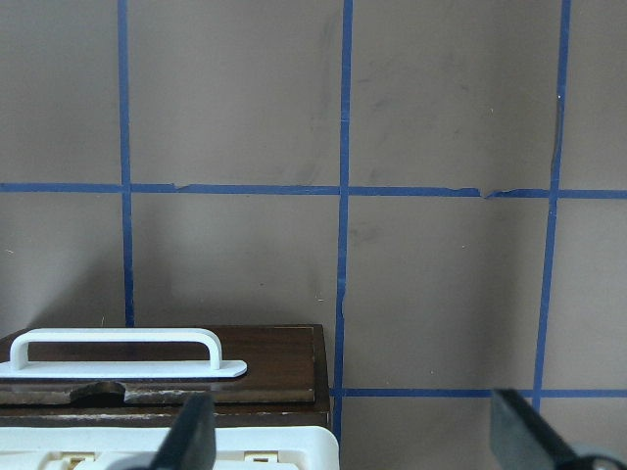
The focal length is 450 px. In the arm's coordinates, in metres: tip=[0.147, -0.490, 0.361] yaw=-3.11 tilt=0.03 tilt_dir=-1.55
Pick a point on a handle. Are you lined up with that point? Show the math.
Handle: at (18, 366)
Going straight down, the gripper lands at: (326, 264)
Error right in the picture ≈ -0.252 m
Error up in the picture ≈ -0.056 m
Picture right, in the arm's axes = (cos(yaw), sin(yaw)) = (cos(-3.11), sin(-3.11)) = (-1.000, -0.032)
Picture up, in the arm's axes = (-sin(yaw), cos(yaw)) = (0.032, -1.000)
Move = error right · picture right + error up · picture up = -0.252 · (-1.000, -0.032) + (-0.056) · (0.032, -1.000) = (0.250, 0.064) m
Goal = tip + move = (0.147, -0.490) + (0.250, 0.064) = (0.397, -0.426) m
Distance to move = √(0.250² + 0.064²) = 0.258 m
Lined up (within 0.02 m)? 0.258 ≥ 0.02, so no
